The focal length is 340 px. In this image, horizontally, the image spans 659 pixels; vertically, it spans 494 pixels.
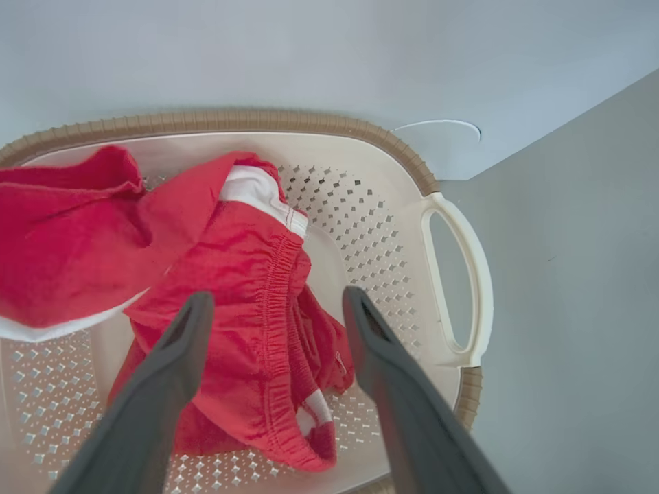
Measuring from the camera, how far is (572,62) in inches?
7.75

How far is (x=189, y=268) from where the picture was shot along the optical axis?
0.642 feet

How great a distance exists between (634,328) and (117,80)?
576 mm

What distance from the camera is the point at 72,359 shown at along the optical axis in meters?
0.222

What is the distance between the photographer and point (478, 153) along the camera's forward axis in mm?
319

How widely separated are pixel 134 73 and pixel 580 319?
0.490 m

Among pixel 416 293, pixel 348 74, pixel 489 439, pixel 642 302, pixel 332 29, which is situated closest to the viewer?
pixel 332 29

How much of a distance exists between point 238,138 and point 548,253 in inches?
15.17

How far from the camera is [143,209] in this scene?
17.9 cm

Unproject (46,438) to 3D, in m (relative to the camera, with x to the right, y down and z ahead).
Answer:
(-0.172, 0.118, 0.182)

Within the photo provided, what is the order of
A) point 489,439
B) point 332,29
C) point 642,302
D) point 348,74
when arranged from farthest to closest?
point 642,302 > point 489,439 > point 348,74 > point 332,29

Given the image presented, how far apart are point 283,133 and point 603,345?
44.0cm

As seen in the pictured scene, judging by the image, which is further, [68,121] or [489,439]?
[489,439]

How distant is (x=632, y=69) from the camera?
8.46 inches

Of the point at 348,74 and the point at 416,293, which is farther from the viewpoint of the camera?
the point at 416,293

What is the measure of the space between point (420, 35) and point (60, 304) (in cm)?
22.1

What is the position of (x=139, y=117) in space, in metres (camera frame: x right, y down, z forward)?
(-0.105, -0.072, 0.173)

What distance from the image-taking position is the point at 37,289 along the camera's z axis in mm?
151

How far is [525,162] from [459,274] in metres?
0.177

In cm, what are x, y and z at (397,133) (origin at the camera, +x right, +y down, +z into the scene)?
(4.9, -8.3, 25.0)

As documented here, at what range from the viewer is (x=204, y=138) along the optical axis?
0.192 meters

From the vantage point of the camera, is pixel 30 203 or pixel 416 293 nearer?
pixel 30 203

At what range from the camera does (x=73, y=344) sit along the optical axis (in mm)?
226
